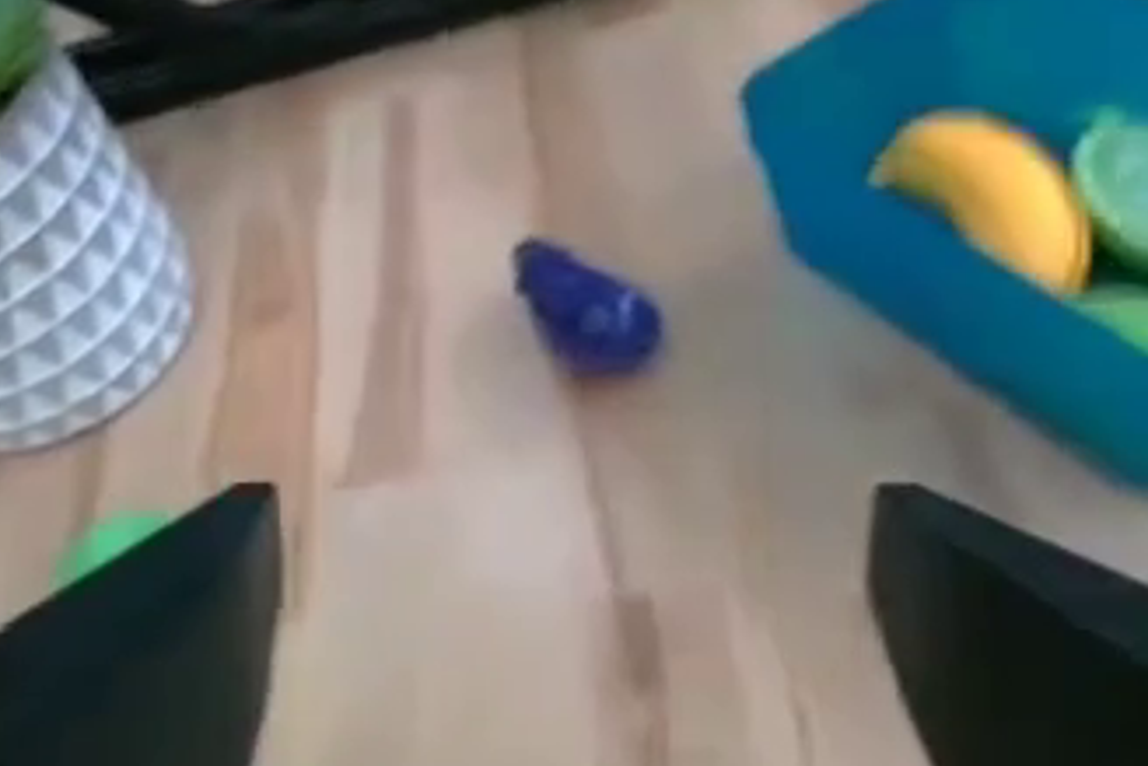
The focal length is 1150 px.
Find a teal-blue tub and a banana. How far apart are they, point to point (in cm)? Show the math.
Teal-blue tub: at (1013, 33), depth ≈ 42.2 cm
Banana: at (960, 162), depth ≈ 38.8 cm
Difference across the image ≈ 6.3 cm
Depth difference = 42.2 − 38.8 = 3.4 cm
Total distance = √(difference across the image² + depth difference²) = √(6.3² + 3.4²) = 7.2 cm
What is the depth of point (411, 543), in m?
0.38
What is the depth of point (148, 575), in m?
0.09
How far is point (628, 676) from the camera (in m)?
0.33
